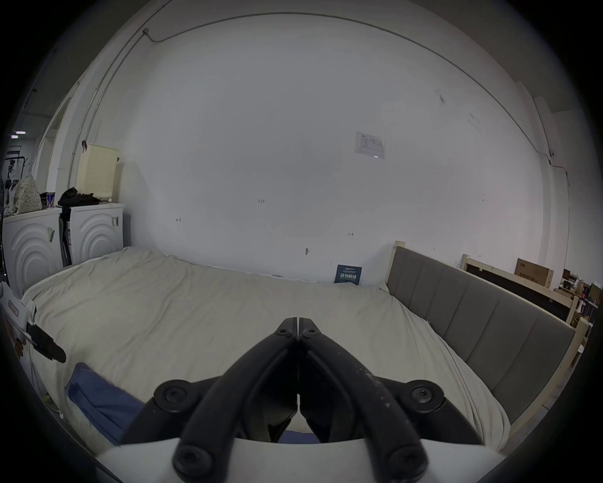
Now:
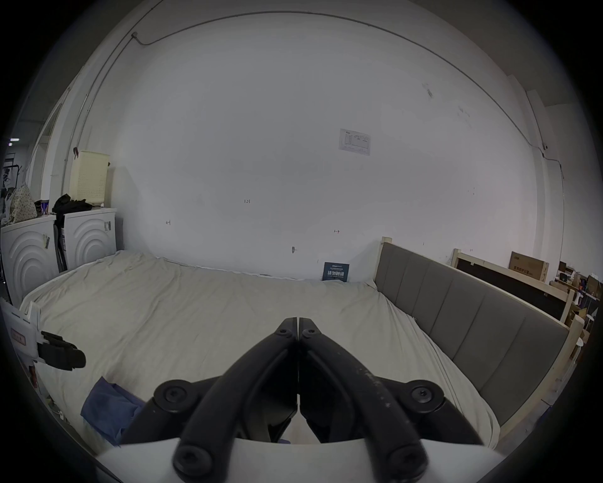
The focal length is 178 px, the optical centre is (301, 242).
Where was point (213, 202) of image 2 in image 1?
[226, 200]
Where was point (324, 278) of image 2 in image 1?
[336, 281]
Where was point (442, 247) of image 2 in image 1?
[452, 252]
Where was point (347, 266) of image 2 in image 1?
[359, 269]
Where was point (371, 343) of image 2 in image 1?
[388, 345]
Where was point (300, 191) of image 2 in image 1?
[315, 192]
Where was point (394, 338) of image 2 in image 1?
[410, 341]
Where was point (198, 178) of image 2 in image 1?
[212, 176]
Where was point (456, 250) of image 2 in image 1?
[465, 256]
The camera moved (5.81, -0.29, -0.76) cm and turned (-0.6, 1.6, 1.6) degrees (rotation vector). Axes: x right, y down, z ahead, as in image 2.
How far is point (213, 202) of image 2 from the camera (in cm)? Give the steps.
In image 1: (226, 200)
Lens distortion: too large to triangulate
Depth by eye ≈ 109.9 cm
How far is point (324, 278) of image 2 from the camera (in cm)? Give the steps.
In image 1: (336, 281)
Lens distortion: small
Corrected for the turn = (336, 281) rotated by (0.6, -1.6, -1.6) degrees = (332, 278)
Shift in x = 332 − 324 = 8 px, too small to triangulate
Depth by eye ≈ 121.6 cm
